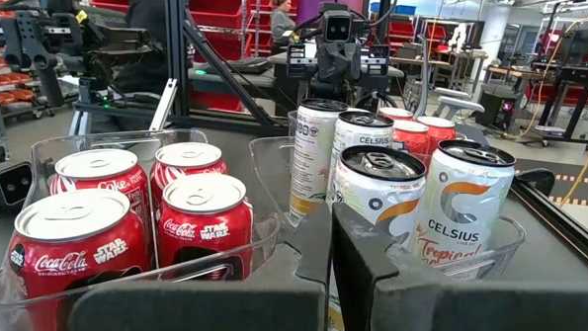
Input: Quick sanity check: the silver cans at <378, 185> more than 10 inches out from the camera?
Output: no
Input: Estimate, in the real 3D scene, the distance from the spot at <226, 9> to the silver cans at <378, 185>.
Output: About 108.9 inches.
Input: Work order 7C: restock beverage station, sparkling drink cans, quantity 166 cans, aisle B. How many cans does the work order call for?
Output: 166 cans
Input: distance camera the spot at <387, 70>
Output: 22.3 inches or so.
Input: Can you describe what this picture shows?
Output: Two clear plastic bins of drink cans, red Coca-Cola on the left and mostly white Celsius on the right, sit in front of a dark gripper in a busy workshop with robotic equipment and red storage bins behind.
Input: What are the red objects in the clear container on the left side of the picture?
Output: They are Coca-Cola cans with Star Wars branding.
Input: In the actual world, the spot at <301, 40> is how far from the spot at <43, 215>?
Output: Roughly 19.7 inches.
